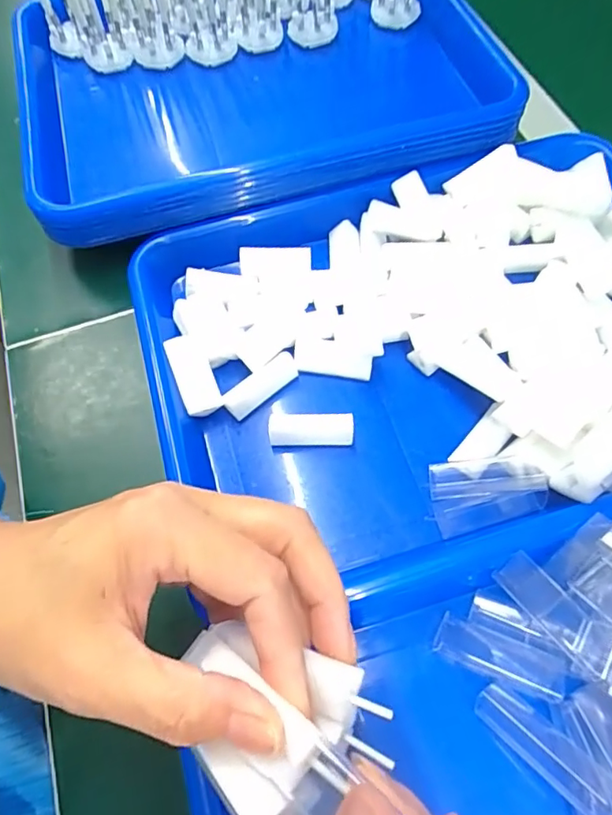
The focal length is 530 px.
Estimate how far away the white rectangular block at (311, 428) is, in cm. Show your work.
Opposite edges: (268, 429), (354, 429)
Physical size: about 4.7 cm
Size in the image = 354 - 268 = 86 px
Distance = focal length * physical size / size in the image = 530 * 4.7 / 86 = 29.0 cm
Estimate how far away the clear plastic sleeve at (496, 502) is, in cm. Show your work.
Opposite edges: (431, 503), (548, 483)
Physical size: about 5.9 cm
Size in the image = sqrt((548 - 431)^2 + (503 - 483)^2) = 119 px
Distance = focal length * physical size / size in the image = 530 * 5.9 / 119 = 26.3 cm
